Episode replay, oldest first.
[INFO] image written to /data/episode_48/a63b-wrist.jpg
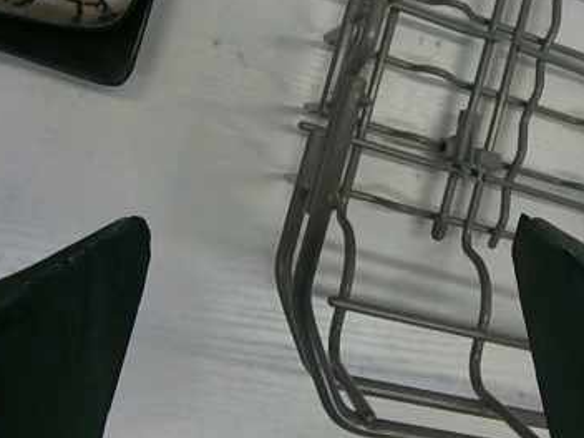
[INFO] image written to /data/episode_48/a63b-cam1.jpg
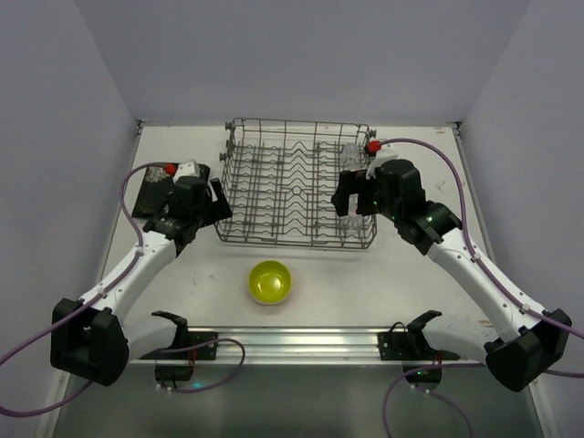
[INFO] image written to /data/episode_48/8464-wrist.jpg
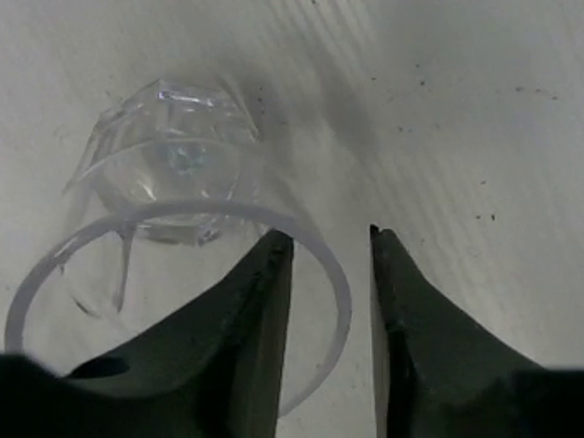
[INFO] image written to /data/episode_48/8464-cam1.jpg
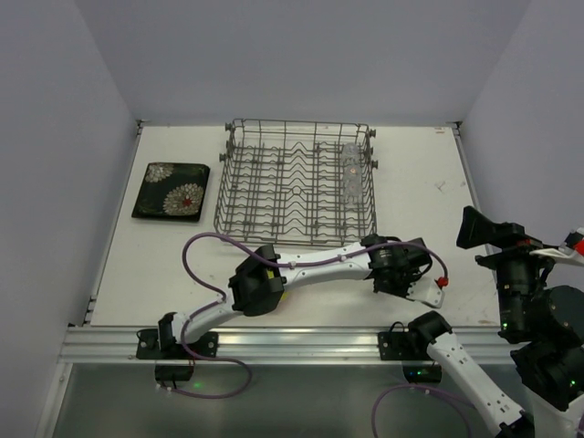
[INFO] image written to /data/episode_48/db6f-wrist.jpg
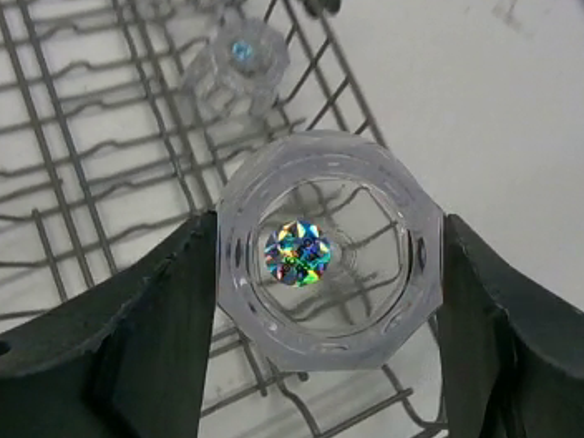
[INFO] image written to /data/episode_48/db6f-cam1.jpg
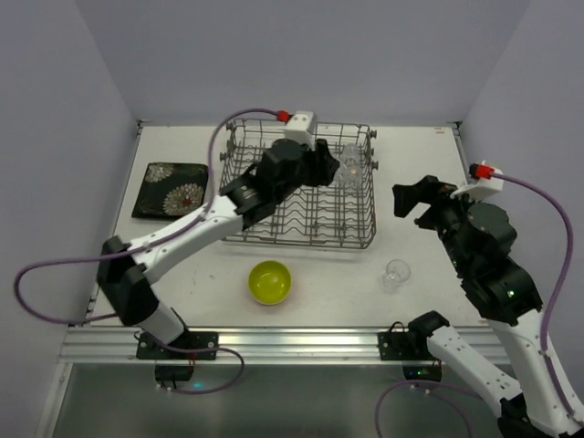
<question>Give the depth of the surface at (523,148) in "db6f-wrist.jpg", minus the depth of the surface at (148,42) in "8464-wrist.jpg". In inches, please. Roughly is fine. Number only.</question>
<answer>14</answer>
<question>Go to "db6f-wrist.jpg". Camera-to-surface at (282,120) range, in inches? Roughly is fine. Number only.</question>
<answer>18</answer>
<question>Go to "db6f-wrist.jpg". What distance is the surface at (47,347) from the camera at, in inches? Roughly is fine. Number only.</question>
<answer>3</answer>
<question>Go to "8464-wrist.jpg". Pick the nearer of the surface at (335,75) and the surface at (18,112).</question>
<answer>surface at (335,75)</answer>
